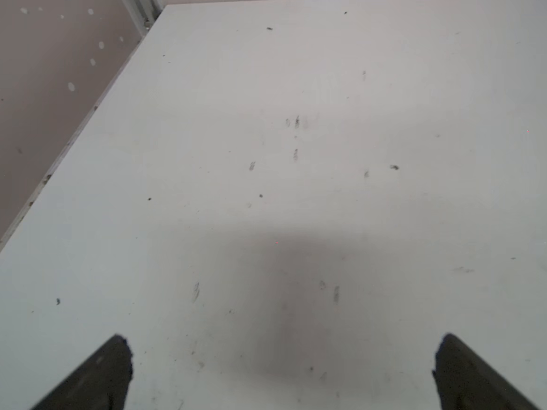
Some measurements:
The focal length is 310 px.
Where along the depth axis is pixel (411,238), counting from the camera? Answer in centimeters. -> 22.7 cm.
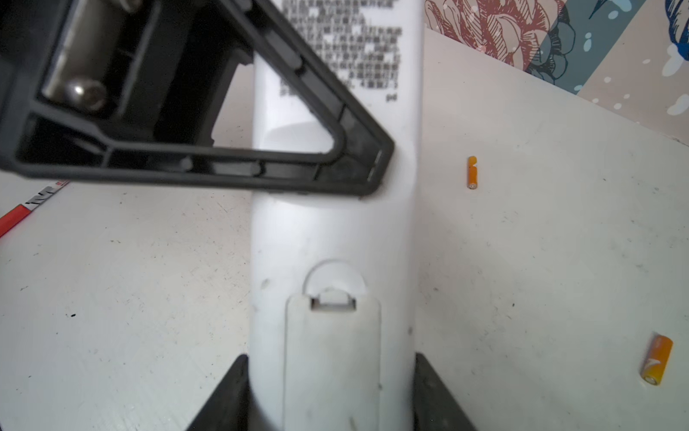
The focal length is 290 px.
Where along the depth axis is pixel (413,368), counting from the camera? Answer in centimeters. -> 8.4 cm.
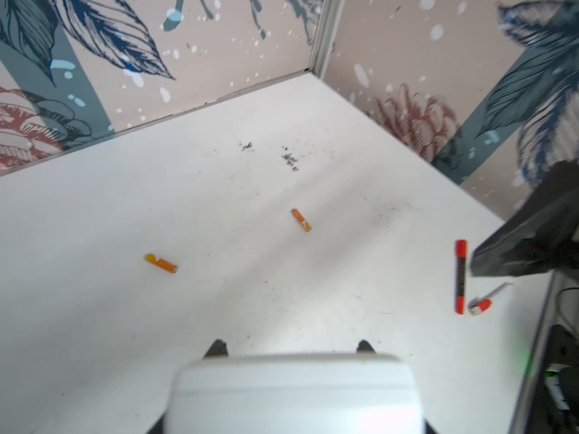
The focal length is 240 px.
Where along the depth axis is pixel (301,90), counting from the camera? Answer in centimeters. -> 64.6 cm.
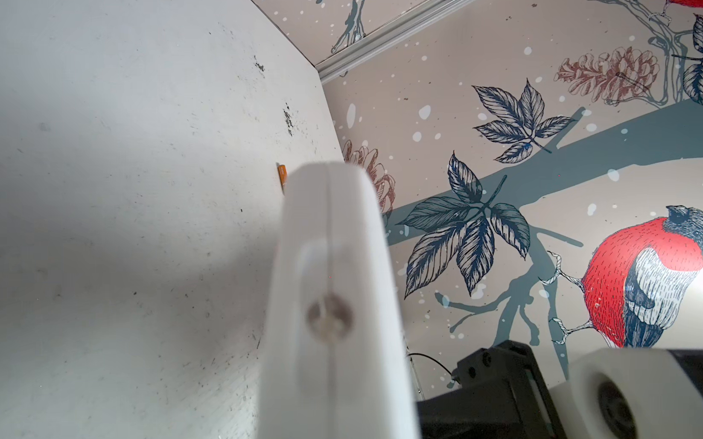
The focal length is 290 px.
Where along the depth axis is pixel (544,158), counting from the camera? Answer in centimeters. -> 68.0 cm.
